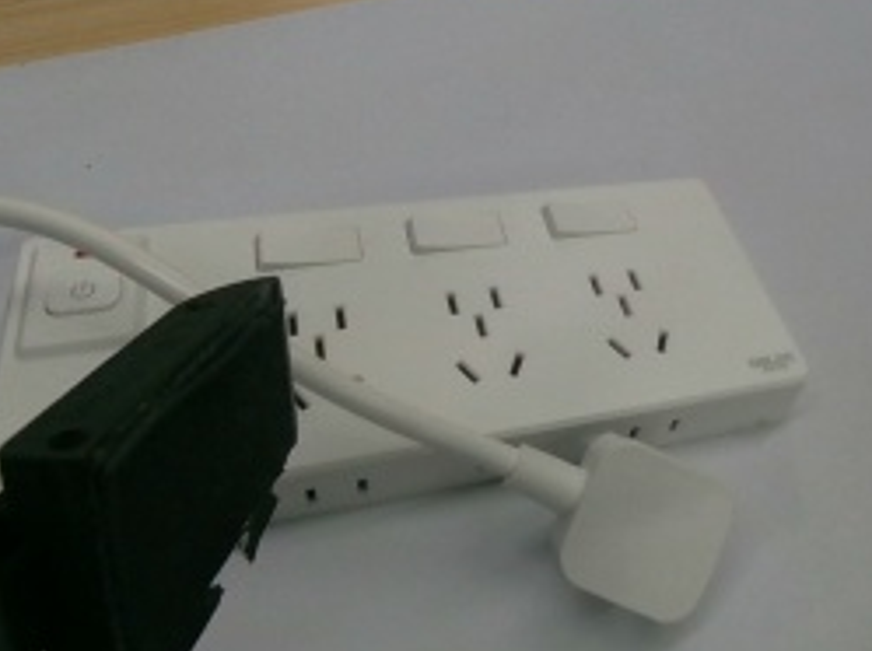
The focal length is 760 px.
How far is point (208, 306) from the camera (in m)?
0.09
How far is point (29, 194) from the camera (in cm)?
25.3
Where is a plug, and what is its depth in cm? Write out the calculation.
Pixel: (642, 509)
Edge pixels: (511, 473), (717, 561)
Size in pixels = √((717 - 511)² + (561 - 473)²) = 224 px
Real size ≈ 5.2 cm
Depth = focal length × real size / size in pixels = 760 × 5.2 / 224 = 17.6 cm
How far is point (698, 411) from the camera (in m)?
0.21
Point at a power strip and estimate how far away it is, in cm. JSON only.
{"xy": [562, 316], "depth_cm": 22.1}
